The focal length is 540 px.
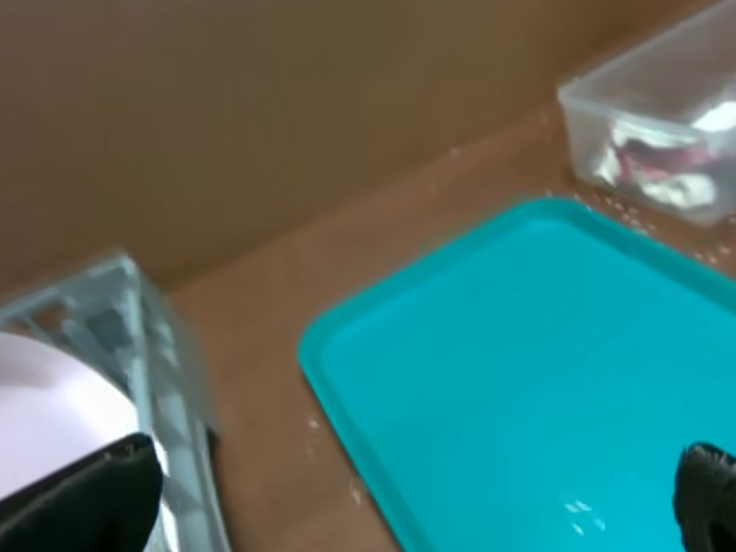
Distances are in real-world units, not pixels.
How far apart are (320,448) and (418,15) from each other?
482 mm

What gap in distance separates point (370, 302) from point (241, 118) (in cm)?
25.1

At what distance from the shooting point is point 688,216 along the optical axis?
465mm

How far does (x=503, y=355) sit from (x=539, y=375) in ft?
0.113

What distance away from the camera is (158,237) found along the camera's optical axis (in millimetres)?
617

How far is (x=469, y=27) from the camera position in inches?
25.32

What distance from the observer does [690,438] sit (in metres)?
0.314

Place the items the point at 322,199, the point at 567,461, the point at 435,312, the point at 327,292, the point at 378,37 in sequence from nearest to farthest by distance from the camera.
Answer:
the point at 567,461, the point at 435,312, the point at 327,292, the point at 378,37, the point at 322,199

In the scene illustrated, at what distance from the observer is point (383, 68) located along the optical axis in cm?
62.5

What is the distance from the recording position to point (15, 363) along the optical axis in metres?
0.342

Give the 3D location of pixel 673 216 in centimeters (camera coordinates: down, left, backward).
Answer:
(-5.6, -28.6, -47.6)

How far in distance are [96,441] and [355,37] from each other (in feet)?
1.520

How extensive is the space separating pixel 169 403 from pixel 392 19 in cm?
46.1

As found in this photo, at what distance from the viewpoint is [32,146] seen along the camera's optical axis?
1.724ft

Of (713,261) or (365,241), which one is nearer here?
(713,261)

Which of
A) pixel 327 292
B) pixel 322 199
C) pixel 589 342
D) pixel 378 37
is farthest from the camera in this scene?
pixel 322 199

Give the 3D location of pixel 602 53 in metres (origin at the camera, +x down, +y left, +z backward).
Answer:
(-0.322, -0.340, -0.744)

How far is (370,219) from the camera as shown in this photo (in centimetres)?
63.3

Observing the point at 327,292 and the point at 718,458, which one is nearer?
the point at 718,458

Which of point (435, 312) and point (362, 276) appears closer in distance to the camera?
point (435, 312)

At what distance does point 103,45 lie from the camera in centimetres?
50.6

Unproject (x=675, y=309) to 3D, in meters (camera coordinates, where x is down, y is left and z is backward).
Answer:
(0.026, -0.237, -0.392)

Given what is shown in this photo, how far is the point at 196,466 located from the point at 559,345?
0.268 meters
